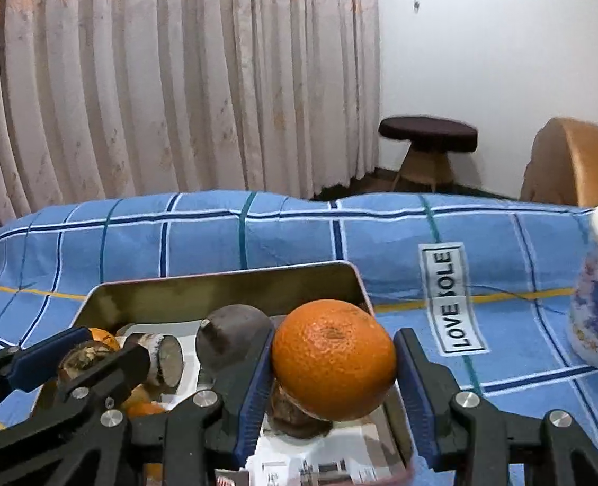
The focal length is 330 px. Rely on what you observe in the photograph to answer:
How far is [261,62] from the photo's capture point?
1326mm

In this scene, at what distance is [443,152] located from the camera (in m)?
1.710

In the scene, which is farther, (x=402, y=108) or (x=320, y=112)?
(x=402, y=108)

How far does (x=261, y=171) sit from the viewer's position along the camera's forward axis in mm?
1507

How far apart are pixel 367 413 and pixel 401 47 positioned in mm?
2457

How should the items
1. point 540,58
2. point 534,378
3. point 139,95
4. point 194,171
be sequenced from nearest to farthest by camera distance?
point 534,378 < point 139,95 < point 194,171 < point 540,58

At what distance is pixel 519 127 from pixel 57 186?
251.2cm

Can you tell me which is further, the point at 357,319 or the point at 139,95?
the point at 139,95

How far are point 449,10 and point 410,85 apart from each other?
66.3 centimetres

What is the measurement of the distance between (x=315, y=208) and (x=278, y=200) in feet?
0.133

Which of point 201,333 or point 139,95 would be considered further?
point 139,95

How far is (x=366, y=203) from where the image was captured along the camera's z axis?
10.42 inches

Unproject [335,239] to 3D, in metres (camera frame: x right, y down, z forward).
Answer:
(0.028, -0.002, 0.248)

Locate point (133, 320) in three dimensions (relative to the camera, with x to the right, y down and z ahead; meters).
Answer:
(-0.137, 0.061, 0.237)

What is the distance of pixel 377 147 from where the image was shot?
2.362 m

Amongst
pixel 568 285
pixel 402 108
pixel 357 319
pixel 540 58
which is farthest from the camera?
pixel 402 108

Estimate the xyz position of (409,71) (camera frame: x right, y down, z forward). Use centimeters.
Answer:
(76.2, -124.2, 200.5)

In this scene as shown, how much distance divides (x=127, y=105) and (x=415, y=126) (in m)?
1.493

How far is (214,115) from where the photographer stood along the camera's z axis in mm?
1210

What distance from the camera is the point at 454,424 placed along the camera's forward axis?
0.212 ft

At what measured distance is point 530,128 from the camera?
1.697 meters

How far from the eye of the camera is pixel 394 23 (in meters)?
1.876

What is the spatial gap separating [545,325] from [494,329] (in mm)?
49
